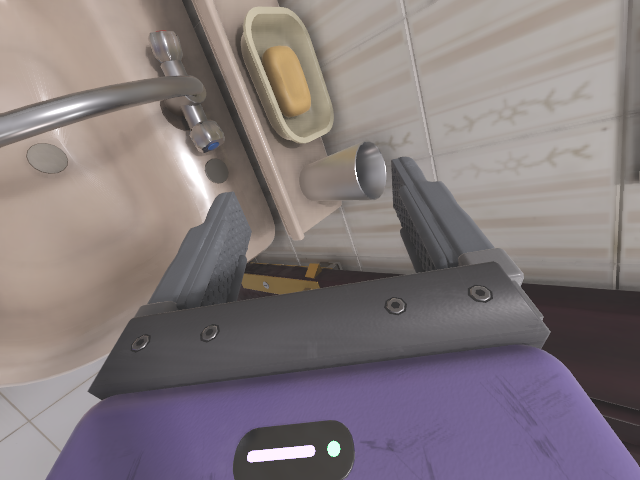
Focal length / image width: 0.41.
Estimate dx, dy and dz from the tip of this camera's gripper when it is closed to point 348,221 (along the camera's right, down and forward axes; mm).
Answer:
(51, -9, 329)

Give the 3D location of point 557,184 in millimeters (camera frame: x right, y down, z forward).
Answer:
(245, -57, 288)

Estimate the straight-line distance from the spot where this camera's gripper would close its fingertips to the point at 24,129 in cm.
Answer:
24.2

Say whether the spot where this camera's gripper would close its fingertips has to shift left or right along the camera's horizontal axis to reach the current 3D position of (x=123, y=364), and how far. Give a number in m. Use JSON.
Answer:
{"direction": "left", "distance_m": 0.042}

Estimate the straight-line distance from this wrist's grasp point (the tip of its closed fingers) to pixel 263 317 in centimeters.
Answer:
9.6

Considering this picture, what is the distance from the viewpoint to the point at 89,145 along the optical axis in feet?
1.547

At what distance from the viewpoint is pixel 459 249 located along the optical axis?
82 millimetres

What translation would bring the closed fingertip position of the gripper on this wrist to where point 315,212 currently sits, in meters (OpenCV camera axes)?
(-0.004, -0.018, 0.259)

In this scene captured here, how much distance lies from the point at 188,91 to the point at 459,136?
31.7 cm

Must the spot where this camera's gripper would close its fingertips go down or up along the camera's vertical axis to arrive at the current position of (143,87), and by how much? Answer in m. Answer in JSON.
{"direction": "up", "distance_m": 0.122}

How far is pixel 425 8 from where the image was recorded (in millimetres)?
283

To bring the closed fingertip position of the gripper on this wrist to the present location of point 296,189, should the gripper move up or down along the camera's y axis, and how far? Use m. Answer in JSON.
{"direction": "up", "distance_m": 0.047}

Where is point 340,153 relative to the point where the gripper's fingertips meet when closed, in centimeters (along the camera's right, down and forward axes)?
(2.7, -8.3, 18.8)

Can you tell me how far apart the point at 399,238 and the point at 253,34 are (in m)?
0.331

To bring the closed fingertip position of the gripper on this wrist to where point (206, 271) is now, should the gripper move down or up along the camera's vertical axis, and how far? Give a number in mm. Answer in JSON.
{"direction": "down", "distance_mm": 34}

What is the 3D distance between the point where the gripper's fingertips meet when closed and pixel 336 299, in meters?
0.094

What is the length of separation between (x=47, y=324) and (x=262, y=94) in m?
0.403

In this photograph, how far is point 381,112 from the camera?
14.14 inches

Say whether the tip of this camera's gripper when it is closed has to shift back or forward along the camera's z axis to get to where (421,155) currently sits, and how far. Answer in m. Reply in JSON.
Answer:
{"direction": "forward", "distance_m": 0.203}

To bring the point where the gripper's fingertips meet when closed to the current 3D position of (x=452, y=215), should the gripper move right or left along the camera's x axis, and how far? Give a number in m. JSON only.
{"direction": "right", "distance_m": 0.047}
